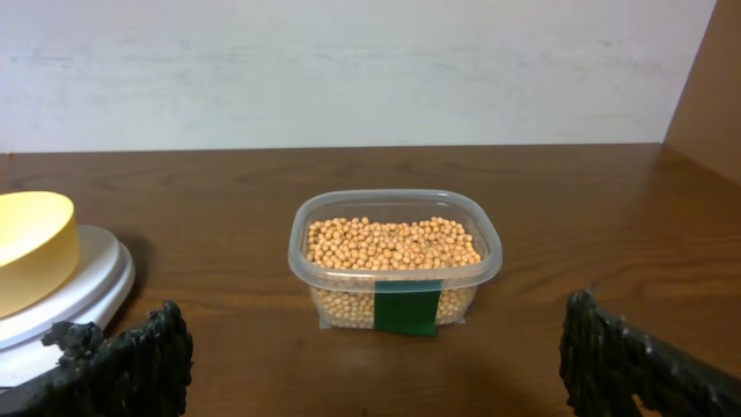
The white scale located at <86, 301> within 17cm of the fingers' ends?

no

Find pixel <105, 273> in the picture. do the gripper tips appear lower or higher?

lower

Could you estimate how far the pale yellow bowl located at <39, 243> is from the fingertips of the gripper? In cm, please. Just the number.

28

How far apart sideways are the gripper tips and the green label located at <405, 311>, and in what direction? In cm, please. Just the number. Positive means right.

3

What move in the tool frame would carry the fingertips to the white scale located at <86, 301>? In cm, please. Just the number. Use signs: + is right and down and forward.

(-21, 11, 15)

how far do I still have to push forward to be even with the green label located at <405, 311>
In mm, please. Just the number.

144

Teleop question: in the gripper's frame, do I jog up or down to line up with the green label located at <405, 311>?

down

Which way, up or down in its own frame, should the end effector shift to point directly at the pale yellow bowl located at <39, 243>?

down

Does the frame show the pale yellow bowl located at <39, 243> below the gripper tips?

no

